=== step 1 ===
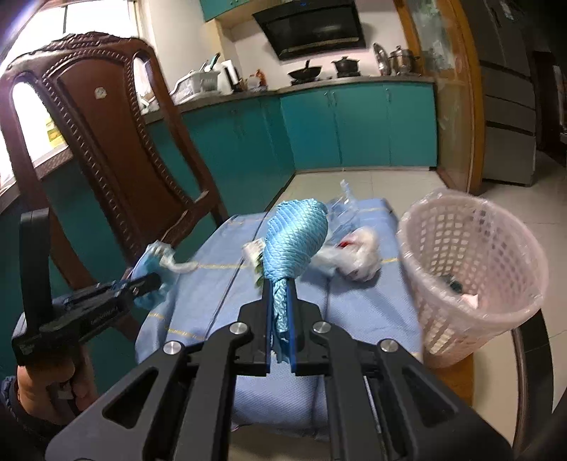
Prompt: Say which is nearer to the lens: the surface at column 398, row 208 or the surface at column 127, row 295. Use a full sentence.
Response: Of the surface at column 398, row 208 and the surface at column 127, row 295, nearest the camera position is the surface at column 127, row 295.

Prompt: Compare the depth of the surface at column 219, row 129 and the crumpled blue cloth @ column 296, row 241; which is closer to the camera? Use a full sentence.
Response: In this photo, of the surface at column 219, row 129 and the crumpled blue cloth @ column 296, row 241, the one closer to the camera is the crumpled blue cloth @ column 296, row 241.

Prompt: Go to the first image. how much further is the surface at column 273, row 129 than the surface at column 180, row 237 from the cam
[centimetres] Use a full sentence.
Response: The depth offset of the surface at column 273, row 129 relative to the surface at column 180, row 237 is 110.9 cm.

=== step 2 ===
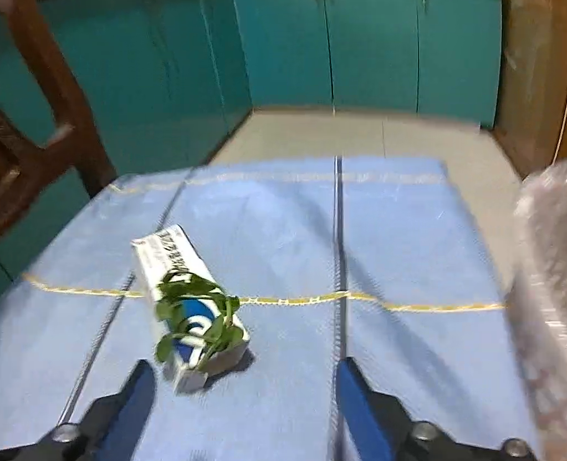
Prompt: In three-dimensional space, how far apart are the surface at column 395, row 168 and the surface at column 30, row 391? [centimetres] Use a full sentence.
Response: Measured point to point, the surface at column 395, row 168 and the surface at column 30, row 391 are 38.5 cm apart.

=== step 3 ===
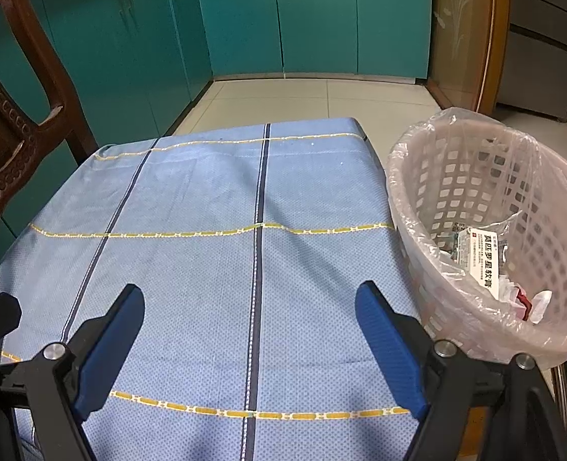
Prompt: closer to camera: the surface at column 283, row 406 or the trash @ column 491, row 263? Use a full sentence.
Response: Depth-wise, of the surface at column 283, row 406 and the trash @ column 491, row 263, the nearer is the surface at column 283, row 406.

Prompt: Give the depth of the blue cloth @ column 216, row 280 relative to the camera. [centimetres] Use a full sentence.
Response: The blue cloth @ column 216, row 280 lies at roughly 24.8 cm from the camera.

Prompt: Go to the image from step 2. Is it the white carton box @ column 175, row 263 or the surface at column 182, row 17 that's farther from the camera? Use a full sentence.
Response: Of the white carton box @ column 175, row 263 and the surface at column 182, row 17, the one farther from the camera is the surface at column 182, row 17.

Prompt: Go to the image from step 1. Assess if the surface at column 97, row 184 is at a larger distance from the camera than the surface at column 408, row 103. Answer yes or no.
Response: No.

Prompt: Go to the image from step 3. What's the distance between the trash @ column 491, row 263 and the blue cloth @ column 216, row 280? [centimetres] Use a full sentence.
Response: A string stretched from the trash @ column 491, row 263 to the blue cloth @ column 216, row 280 would measure 28.4 cm.

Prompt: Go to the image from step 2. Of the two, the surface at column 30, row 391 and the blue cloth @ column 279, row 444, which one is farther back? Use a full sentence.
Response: Between the surface at column 30, row 391 and the blue cloth @ column 279, row 444, the one lying at greater depth is the surface at column 30, row 391.

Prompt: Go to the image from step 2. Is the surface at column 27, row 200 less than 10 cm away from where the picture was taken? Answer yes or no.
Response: No.

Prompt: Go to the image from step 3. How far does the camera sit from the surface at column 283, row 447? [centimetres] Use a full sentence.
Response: Looking through the camera, the surface at column 283, row 447 is about 15.7 cm away.

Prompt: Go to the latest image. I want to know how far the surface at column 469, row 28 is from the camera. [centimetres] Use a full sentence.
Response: The estimated depth of the surface at column 469, row 28 from the camera is 93.2 cm.

